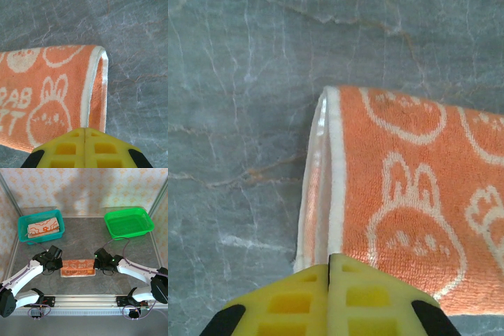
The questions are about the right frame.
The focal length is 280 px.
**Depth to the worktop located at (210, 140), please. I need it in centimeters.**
15.4

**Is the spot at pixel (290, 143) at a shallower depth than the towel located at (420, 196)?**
no

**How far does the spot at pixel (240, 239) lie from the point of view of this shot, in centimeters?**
16.7

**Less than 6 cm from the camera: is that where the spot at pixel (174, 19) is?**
no

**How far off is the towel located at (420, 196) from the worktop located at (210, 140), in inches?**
4.6

